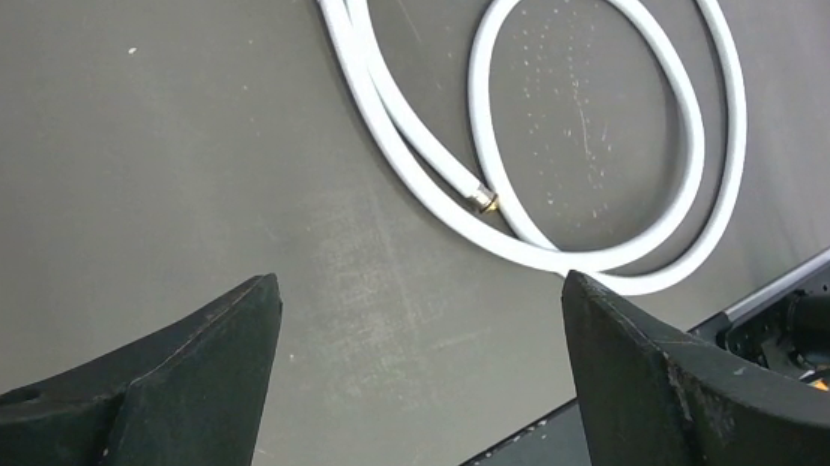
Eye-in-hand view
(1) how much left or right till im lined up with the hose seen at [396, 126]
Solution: Left by 1.5cm
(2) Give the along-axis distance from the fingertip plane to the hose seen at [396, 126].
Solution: Approximately 19.7cm
